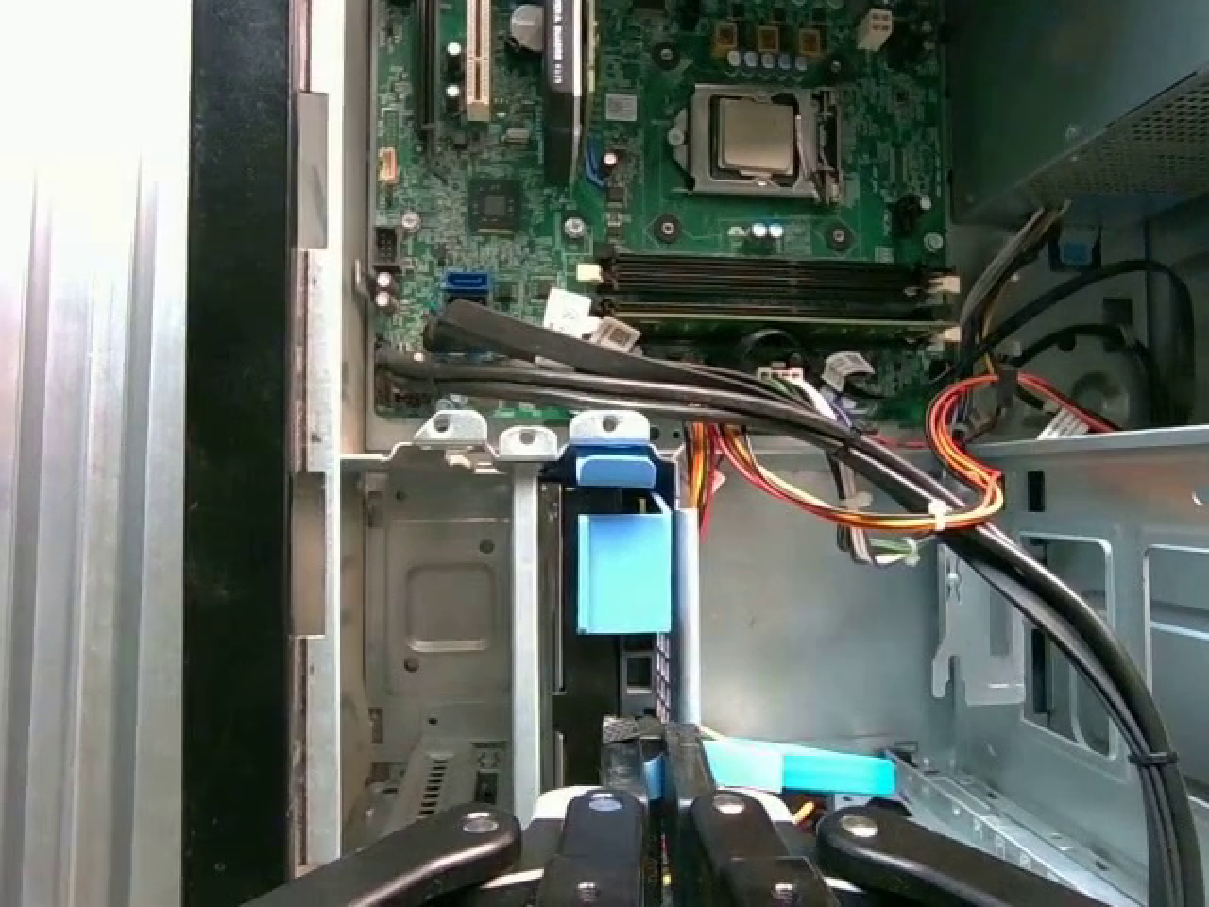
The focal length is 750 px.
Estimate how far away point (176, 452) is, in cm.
30.2
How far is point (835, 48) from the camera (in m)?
0.321
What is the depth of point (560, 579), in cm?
16.4
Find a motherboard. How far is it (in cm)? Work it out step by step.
Pixel: (703, 174)
Endpoints: (374, 200), (945, 200)
Span in pixels = 945 - 374 = 571 px
Actual span ~ 24.4 cm
Depth = focal length * actual span / span in pixels = 750 * 24.4 / 571 = 32.0 cm
